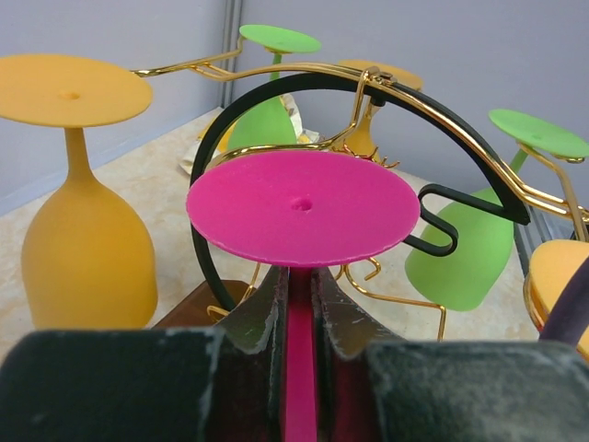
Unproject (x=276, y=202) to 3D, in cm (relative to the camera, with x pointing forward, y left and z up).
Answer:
(11.3, 0.7, 0.6)

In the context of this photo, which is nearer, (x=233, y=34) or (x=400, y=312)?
(x=400, y=312)

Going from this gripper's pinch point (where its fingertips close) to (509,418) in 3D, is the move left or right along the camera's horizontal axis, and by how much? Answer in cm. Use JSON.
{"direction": "right", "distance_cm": 1.6}

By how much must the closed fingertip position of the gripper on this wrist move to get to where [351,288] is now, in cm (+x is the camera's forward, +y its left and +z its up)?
(32.8, -6.8, -7.0)

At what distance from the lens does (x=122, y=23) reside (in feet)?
1.810

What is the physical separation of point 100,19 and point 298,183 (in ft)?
1.840

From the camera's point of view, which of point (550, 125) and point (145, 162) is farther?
point (145, 162)

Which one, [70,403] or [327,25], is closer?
[70,403]

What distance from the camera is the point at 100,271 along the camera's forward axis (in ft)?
0.653

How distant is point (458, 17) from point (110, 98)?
2.372 feet

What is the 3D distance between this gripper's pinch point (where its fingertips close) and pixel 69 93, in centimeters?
13.0

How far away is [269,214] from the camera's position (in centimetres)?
10.8

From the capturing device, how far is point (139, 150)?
0.641 metres

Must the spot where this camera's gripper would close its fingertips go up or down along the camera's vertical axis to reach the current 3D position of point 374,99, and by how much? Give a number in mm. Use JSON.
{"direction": "up", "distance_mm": 92}

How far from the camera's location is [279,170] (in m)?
0.130

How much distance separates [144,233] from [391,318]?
33.0cm

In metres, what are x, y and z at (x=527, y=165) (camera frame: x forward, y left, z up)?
(0.768, -0.493, 0.121)

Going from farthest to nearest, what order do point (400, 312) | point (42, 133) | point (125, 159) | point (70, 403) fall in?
point (125, 159) > point (42, 133) > point (400, 312) > point (70, 403)

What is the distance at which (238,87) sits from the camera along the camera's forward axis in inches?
35.34

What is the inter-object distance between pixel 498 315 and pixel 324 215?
491 millimetres

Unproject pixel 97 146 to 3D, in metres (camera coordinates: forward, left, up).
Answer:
(0.591, 0.335, 0.124)

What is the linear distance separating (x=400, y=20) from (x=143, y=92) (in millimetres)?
691

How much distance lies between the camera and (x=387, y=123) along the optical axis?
80.9 centimetres

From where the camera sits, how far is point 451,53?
70.9 centimetres

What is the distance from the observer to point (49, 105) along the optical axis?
5.84 inches

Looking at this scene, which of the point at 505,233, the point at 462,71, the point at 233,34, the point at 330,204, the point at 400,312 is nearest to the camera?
the point at 330,204

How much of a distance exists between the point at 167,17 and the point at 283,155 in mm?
644
